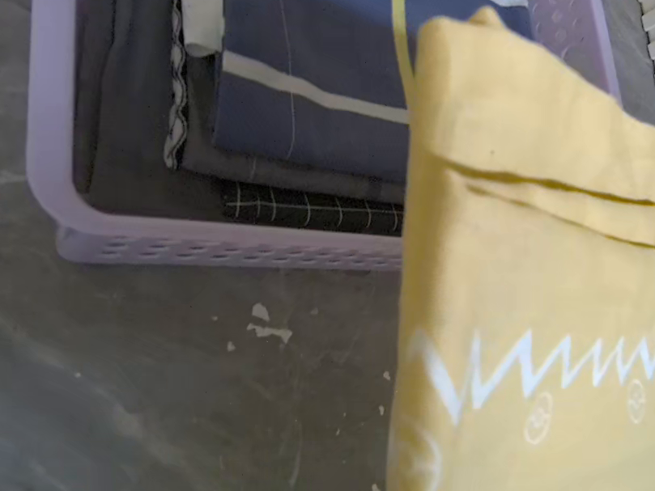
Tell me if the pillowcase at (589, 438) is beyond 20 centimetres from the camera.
nope
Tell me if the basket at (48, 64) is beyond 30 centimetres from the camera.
nope
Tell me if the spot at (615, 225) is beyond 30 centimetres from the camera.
nope
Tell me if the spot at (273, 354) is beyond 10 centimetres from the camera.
yep
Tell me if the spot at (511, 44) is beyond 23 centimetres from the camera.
nope
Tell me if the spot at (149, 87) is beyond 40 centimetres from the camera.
nope
